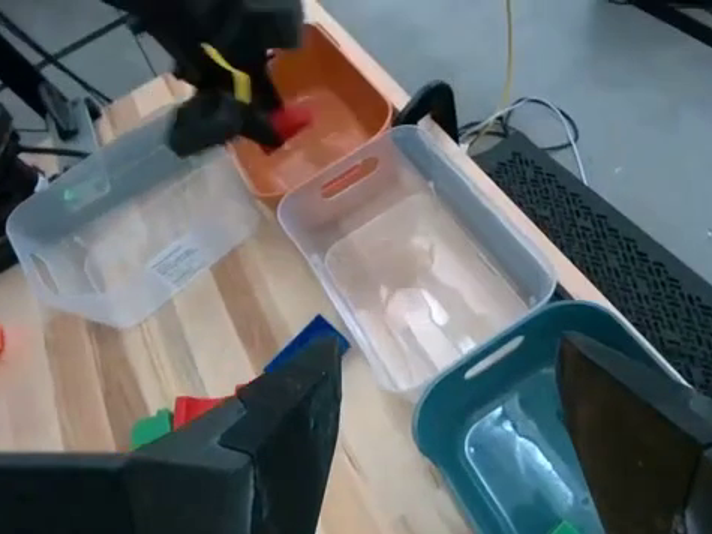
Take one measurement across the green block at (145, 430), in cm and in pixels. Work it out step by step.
Real span: about 3.6 cm
Endpoints: (130, 438), (171, 418)
Span in the image = sqrt((171 - 130)^2 + (438 - 418)^2) = 46 px
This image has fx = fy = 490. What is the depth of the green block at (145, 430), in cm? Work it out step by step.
Distance from the camera = focal length * real span / span in the image = 490 * 3.6 / 46 = 38.3 cm
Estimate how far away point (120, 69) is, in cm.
210.3
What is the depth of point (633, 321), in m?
0.651
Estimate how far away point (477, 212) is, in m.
0.427
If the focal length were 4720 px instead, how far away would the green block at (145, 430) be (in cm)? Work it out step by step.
Distance from the camera = focal length * real span / span in the image = 4720 * 3.6 / 46 = 369.4 cm
